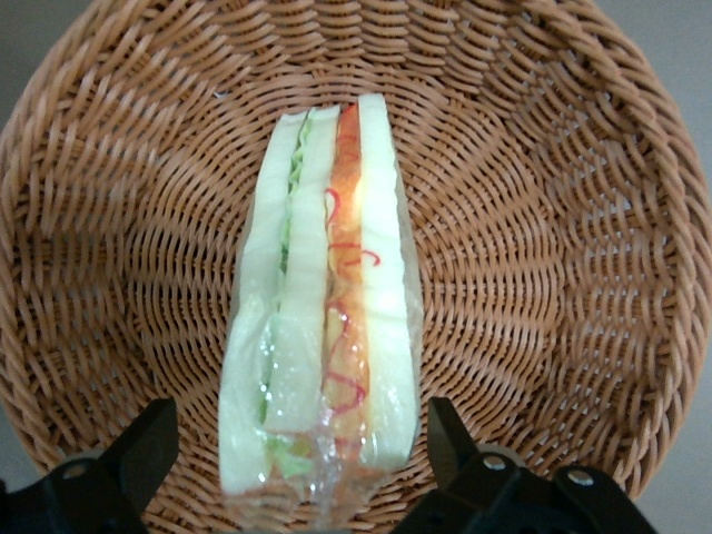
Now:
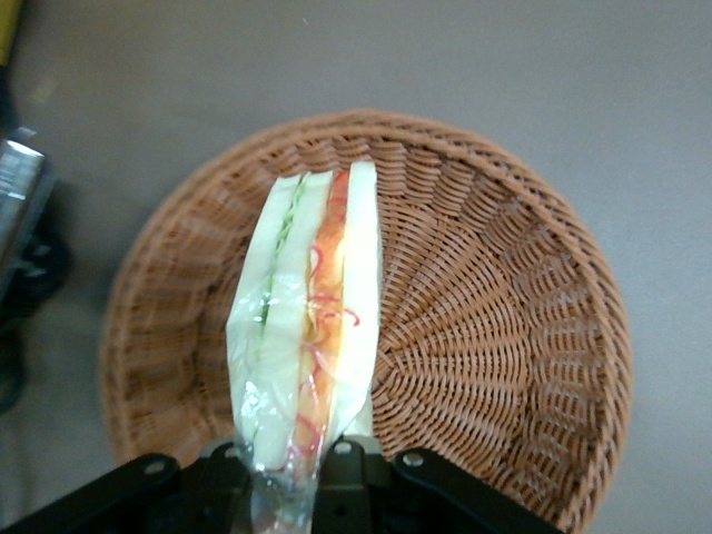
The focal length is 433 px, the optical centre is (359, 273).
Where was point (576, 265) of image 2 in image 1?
[649, 149]
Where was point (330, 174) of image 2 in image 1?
moved
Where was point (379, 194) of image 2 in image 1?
[371, 63]
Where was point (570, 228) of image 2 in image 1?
[643, 93]
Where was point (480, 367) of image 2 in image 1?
[498, 298]
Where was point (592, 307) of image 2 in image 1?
[665, 212]
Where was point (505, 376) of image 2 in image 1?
[530, 311]
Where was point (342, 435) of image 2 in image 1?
moved
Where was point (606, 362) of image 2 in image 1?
[681, 287]
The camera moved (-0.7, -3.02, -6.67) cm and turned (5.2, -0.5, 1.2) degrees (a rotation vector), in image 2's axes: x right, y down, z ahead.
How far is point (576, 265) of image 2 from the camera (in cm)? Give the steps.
Same point in image 1: (649, 149)
Lens distortion: small
Corrected for the turn = (649, 149) rotated by (-5.2, 0.5, -1.2) degrees = (646, 184)
Shift in y = 184 - 265 = -81 px
Pixels from centre = 184 - 273 = -89 px
Depth = (focal length × move down - pixels from centre × move ahead) / shift = (433 × (-3.02) - (-89) × (-6.67)) / (-81) = (-1307.66 - 593.63) / (-81) = -1901.29 / (-81) = 23.5 cm
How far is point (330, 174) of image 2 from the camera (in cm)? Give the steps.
Same point in image 1: it moved, so can't triangulate
Estimated depth ≈ 16.3 cm
